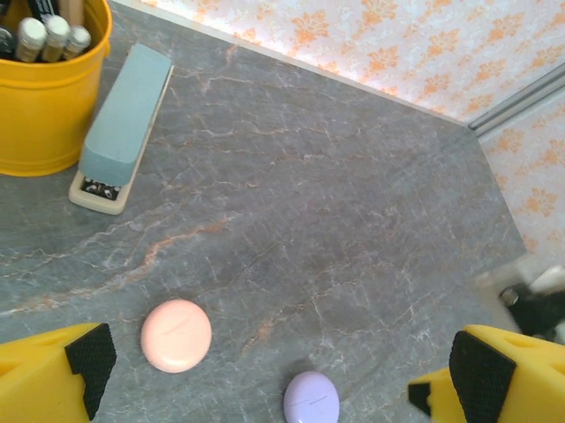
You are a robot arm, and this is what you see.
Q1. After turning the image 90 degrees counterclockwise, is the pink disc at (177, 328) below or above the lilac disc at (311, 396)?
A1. Below

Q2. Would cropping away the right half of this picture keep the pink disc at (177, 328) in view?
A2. Yes

